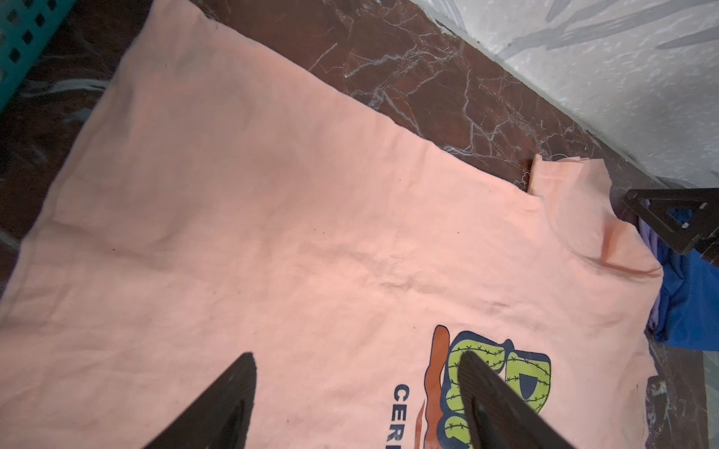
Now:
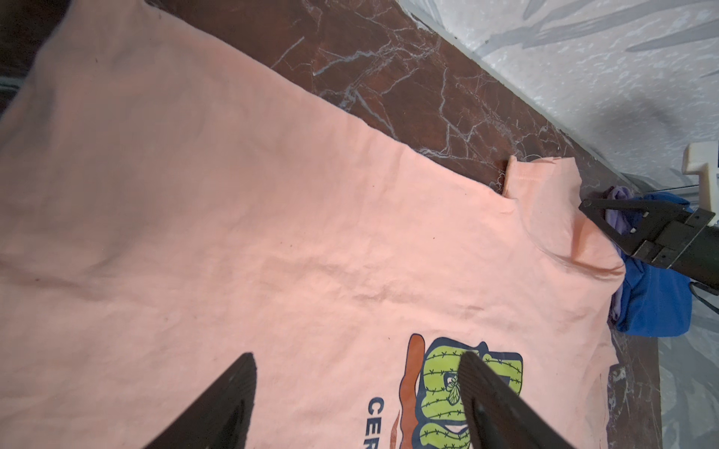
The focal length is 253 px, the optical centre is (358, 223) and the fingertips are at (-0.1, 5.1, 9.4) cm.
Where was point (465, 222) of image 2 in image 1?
[489, 219]
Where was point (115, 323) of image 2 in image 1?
[173, 292]
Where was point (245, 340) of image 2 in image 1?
[281, 318]
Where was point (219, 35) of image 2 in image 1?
[264, 42]
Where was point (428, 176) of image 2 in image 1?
[453, 173]
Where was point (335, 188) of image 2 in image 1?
[364, 181]
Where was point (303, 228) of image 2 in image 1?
[334, 216]
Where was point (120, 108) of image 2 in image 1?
[183, 106]
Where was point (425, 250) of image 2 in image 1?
[450, 244]
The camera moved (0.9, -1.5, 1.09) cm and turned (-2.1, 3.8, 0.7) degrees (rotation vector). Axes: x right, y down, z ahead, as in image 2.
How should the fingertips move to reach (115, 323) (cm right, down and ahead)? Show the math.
Match in image 1: (173, 292)
Lens distortion: small
With the camera's turn undone = (173, 292) rotated by (2.1, -3.8, -0.7) degrees = (149, 288)
Disparity in y = 288 − 323 = -35 px
Pixels from centre = 288 − 223 = 65 px
Depth = (focal length × move down − pixels from centre × move ahead) ÷ disparity = (253 × (-1.5) − 65 × 1.09) ÷ (-35) = (-379.5 − 70.85) ÷ (-35) = -450.35 ÷ (-35) = 12.9 cm
Right of the camera ≈ -12.5 cm
Down from the camera ≈ 4.8 cm
From the fingertips = (right, down, depth) − fingertips = (-12.5, 4.8, 12.9) − (-0.1, 5.1, 9.4) = (-12.4, -0.3, 3.5) cm
Is that point where the fingertips would close? no
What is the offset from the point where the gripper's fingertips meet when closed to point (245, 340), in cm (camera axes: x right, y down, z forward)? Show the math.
Match in image 1: (281, 318)
Lens distortion: small
With the camera's turn undone = (281, 318) rotated by (2.1, -3.8, -0.7) degrees = (265, 311)
Disparity in y = 311 − 340 = -29 px
Pixels from centre = 311 − 223 = 88 px
Depth = (focal length × move down − pixels from centre × move ahead) ÷ disparity = (253 × (-1.5) − 88 × 1.09) ÷ (-29) = (-379.5 − 95.92) ÷ (-29) = -475.42 ÷ (-29) = 16.4 cm
Right of the camera ≈ -7.3 cm
Down from the camera ≈ 7.1 cm
From the fingertips = (right, down, depth) − fingertips = (-7.3, 7.1, 16.4) − (-0.1, 5.1, 9.4) = (-7.2, 2.0, 7.0) cm
Is that point where the fingertips would close? no
